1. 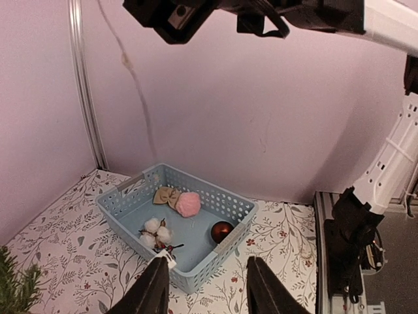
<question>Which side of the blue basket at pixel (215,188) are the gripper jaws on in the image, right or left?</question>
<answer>left</answer>
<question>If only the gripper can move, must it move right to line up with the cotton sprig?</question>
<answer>no</answer>
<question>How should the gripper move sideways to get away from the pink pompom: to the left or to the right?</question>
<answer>right</answer>
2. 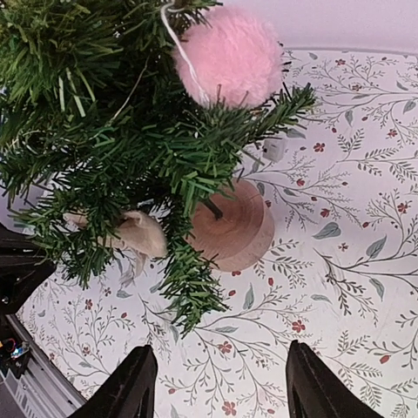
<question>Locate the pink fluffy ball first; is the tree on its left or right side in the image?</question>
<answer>left</answer>
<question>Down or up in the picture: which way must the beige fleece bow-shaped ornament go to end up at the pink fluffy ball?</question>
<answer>up</answer>
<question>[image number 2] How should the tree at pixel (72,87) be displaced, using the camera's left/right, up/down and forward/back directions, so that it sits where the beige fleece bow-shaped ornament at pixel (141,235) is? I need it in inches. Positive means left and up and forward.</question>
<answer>-0.2, -2.7, 4.1</answer>
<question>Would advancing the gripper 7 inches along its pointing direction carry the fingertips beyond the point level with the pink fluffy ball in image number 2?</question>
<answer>yes</answer>
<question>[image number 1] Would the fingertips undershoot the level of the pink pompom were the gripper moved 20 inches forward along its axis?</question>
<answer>no</answer>
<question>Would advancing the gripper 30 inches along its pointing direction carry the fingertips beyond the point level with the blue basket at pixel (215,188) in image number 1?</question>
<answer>yes</answer>
